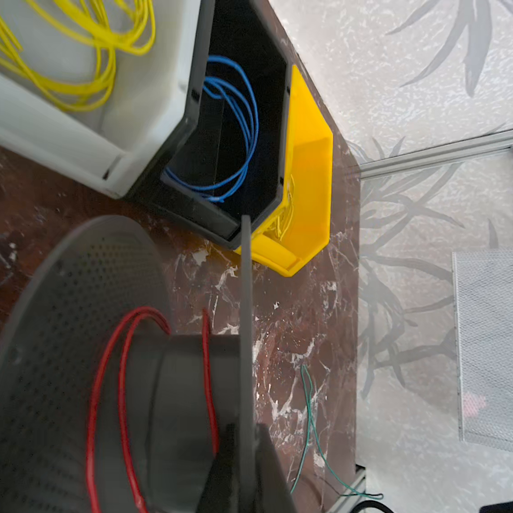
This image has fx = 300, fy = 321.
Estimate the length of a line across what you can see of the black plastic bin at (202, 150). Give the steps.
Actual span ≈ 18.3 cm
Opposite edges: (192, 229), (269, 29)
Span in the image = √((269 - 192)² + (229 - 29)²) = 214 px
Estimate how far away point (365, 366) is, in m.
0.779
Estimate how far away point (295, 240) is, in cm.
38.6
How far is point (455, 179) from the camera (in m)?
0.748
